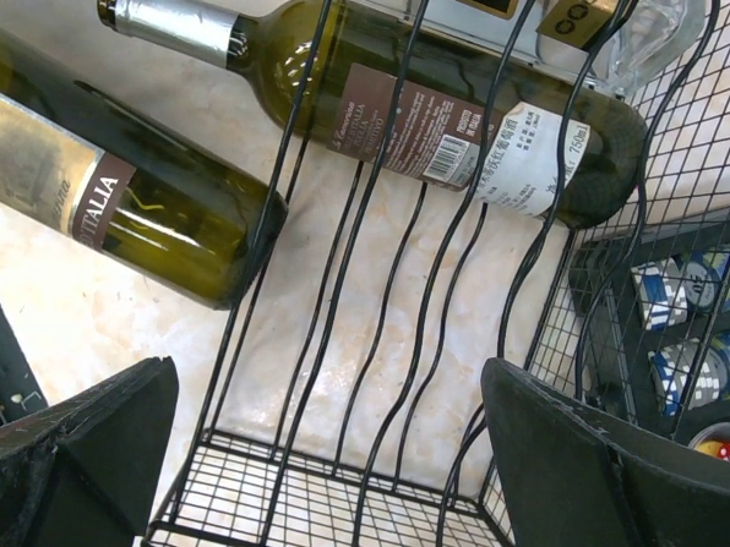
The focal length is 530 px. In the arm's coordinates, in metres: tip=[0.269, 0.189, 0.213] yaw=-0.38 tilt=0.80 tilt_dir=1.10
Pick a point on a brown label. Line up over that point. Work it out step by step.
Brown label: at (434, 146)
Where the gripper would land: (303, 305)
Gap right in the picture ≈ 0.064 m
Gap up in the picture ≈ 0.088 m
Picture right, in the arm's axes = (cos(yaw), sin(yaw)) = (cos(-0.38), sin(-0.38)) = (0.929, -0.371)
Picture up, in the arm's axes = (-sin(yaw), cos(yaw)) = (0.371, 0.929)
Move = gap right × picture right + gap up × picture up = 0.064 × (0.929, -0.371) + 0.088 × (0.371, 0.929) = (0.092, 0.058) m
Target = tip + move = (0.269, 0.189) + (0.092, 0.058) = (0.361, 0.247) m
Distance to move = √(0.092² + 0.058²) = 0.109 m
Lined up to begin with (within 0.02 m)? 0.109 ≥ 0.02, so no
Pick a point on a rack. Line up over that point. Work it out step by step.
Rack: at (293, 510)
Where the gripper would land: (303, 305)
Gap right in the picture ≈ -0.008 m
Gap up in the picture ≈ -0.143 m
Picture right, in the arm's axes = (cos(yaw), sin(yaw)) = (cos(-0.38), sin(-0.38)) = (0.929, -0.371)
Picture up, in the arm's axes = (-sin(yaw), cos(yaw)) = (0.371, 0.929)
Move = gap right × picture right + gap up × picture up = -0.008 × (0.929, -0.371) + (-0.143) × (0.371, 0.929) = (-0.060, -0.130) m
Target = tip + move = (0.269, 0.189) + (-0.060, -0.130) = (0.209, 0.059) m
Distance to move = √((-0.060)² + (-0.130)²) = 0.143 m
Lined up to begin with (within 0.02 m)? 0.143 ≥ 0.02, so no
